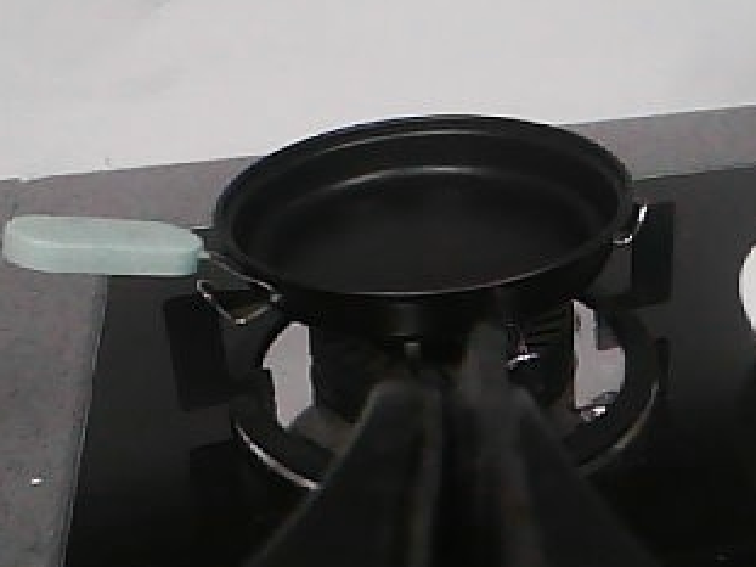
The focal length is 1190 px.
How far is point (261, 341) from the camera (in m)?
0.501
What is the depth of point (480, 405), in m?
0.105
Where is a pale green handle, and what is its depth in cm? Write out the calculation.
Pixel: (37, 242)
Edges: (3, 240), (202, 252)
Apparent span = √((202 - 3)² + (252 - 240)²) = 199 px
True span ≈ 6.3 cm
Distance = focal length × true span / apparent span = 1190 × 6.3 / 199 = 37.7 cm
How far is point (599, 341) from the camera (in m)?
0.516
